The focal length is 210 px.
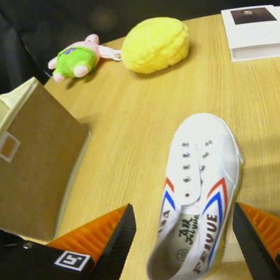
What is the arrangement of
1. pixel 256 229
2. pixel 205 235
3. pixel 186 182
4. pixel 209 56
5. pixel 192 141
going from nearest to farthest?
1. pixel 256 229
2. pixel 205 235
3. pixel 186 182
4. pixel 192 141
5. pixel 209 56

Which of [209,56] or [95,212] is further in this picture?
[209,56]

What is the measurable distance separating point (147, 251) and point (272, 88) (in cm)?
33.2

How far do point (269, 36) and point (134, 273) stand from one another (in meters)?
0.510

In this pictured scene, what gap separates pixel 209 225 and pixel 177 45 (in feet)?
1.211

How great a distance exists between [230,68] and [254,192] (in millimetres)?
271

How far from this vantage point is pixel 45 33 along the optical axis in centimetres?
89.5

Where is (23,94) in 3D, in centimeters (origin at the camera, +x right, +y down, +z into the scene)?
(-18.8, -7.5, 28.5)

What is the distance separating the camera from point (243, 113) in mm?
277

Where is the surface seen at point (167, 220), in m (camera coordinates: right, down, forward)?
(0.023, 0.092, 0.191)

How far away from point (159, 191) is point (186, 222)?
89 mm

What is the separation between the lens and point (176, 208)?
194 millimetres

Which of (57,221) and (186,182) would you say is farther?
(57,221)

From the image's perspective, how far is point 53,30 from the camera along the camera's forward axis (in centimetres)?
86.8

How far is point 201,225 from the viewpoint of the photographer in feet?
0.551

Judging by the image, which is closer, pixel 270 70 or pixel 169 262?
pixel 169 262

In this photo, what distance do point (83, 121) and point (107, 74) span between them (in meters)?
0.190

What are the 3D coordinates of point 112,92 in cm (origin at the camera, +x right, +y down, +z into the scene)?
(-6.7, -12.7, 48.4)

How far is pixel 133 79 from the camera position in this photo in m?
0.479

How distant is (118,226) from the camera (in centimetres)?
12.1

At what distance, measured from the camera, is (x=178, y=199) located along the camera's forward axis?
199 millimetres

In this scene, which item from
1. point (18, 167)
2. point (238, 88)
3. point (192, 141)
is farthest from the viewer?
point (238, 88)

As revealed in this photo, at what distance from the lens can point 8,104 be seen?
39.6 centimetres
